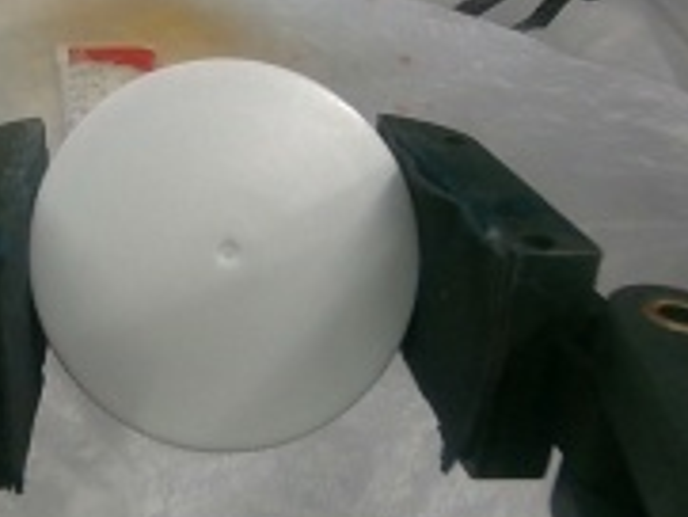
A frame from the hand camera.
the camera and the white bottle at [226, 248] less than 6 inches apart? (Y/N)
Y

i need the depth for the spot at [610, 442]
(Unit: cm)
7 centimetres

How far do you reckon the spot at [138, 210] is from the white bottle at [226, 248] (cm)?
1 centimetre

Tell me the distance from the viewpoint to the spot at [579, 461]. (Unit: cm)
7 centimetres

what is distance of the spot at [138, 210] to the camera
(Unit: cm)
8 centimetres

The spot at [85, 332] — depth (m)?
0.08 metres

